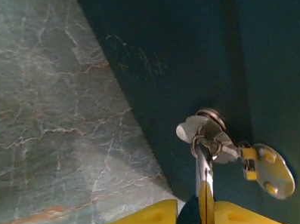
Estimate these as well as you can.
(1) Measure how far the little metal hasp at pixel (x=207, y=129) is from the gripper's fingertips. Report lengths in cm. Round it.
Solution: approximately 3 cm
